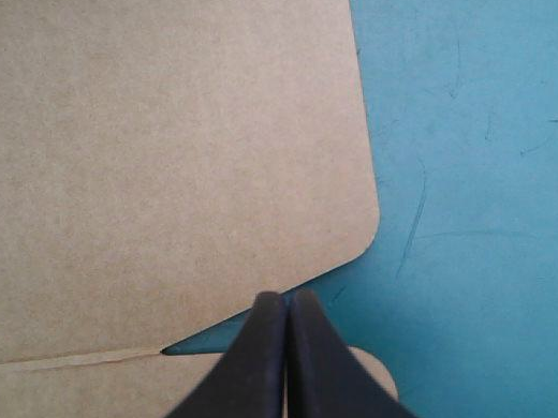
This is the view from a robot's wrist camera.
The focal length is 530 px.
From where the picture was taken, pixel (547, 369) is about 210 millimeters away.
Pixel (253, 148) appears at a camera distance of 227 millimeters.
The straight-line distance between pixel (498, 110) and pixel (253, 148) is 104 millimeters.
The depth of pixel (188, 157) is 229 millimeters.
From where the picture was taken, pixel (498, 110) is about 222 millimeters away.
The distance from the camera to pixel (518, 251) comes out to 215 millimeters.
